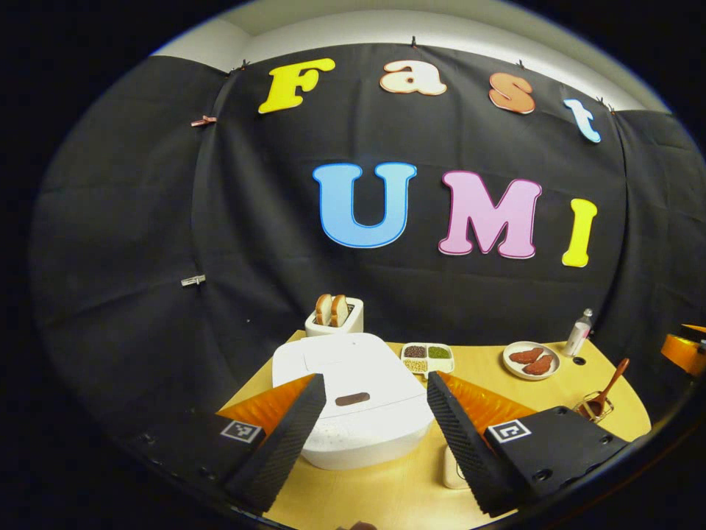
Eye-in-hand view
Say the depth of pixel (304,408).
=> 9.7 centimetres
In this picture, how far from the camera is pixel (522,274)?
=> 62.8 centimetres
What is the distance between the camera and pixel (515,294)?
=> 64.7 centimetres
